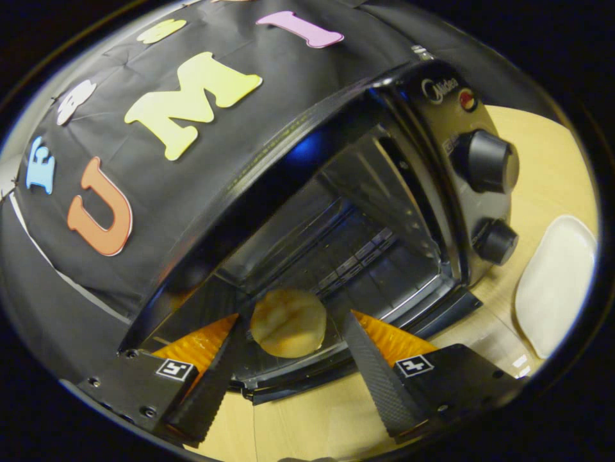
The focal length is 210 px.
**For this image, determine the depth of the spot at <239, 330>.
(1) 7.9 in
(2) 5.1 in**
(2)

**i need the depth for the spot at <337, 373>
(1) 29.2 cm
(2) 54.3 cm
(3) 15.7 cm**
(3)

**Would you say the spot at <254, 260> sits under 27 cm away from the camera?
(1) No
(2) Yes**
(1)

